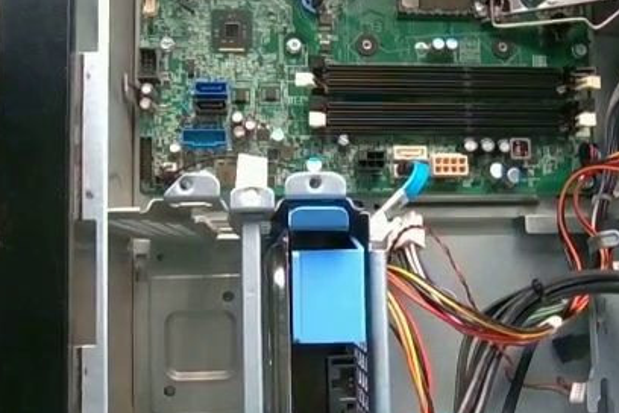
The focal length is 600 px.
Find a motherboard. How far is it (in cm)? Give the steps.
Location: (331, 29)
Opposite edges: (140, 22), (581, 22)
Apparent size = 581 - 140 = 441 px
Actual size ≈ 23.7 cm
Distance from the camera = focal length * actual size / apparent size = 600 * 23.7 / 441 = 32.2 cm
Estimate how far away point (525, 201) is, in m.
0.333
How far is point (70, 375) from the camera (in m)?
0.148
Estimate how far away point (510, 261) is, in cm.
33.4
